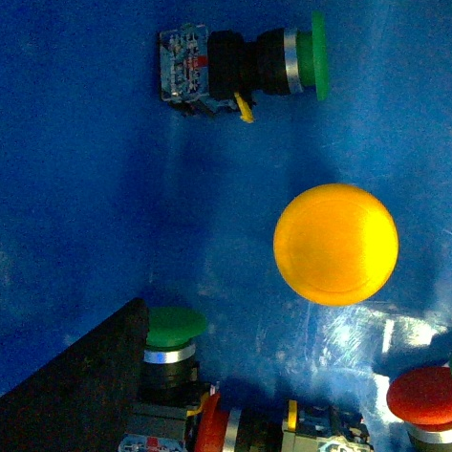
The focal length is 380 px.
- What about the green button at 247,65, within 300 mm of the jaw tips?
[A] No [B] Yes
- B
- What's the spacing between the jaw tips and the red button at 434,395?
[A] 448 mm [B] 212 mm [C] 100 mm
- C
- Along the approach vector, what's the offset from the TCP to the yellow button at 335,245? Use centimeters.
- 1.8 cm
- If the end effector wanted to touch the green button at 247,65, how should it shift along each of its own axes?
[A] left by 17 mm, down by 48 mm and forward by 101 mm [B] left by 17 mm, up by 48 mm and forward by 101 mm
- B
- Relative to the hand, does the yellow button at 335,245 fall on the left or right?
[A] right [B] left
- A
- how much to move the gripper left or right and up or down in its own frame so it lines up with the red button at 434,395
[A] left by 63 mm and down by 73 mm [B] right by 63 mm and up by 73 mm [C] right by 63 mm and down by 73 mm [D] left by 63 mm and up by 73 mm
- C
